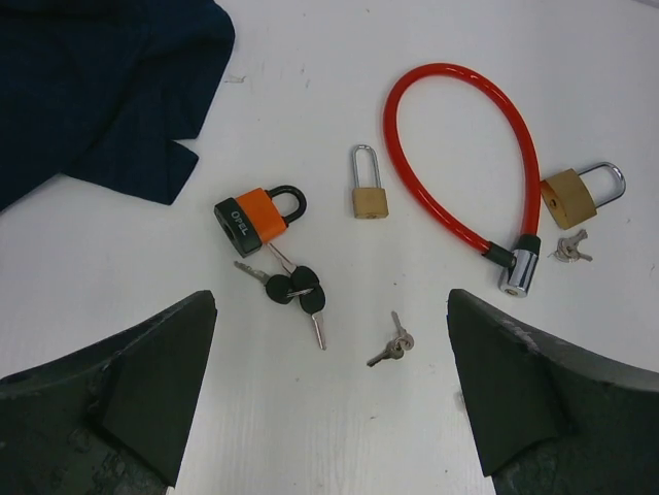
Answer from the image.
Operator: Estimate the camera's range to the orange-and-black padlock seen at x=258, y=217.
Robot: Somewhere near 31.5 centimetres.
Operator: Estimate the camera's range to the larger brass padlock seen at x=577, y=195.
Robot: Somewhere near 41.4 centimetres.
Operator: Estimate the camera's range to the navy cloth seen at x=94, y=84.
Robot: Somewhere near 30.1 centimetres.
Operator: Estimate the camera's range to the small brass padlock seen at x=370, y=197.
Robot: Somewhere near 35.6 centimetres.
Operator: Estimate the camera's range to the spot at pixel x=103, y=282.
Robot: Somewhere near 29.4 centimetres.
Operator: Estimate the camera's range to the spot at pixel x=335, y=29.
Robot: Somewhere near 40.7 centimetres.
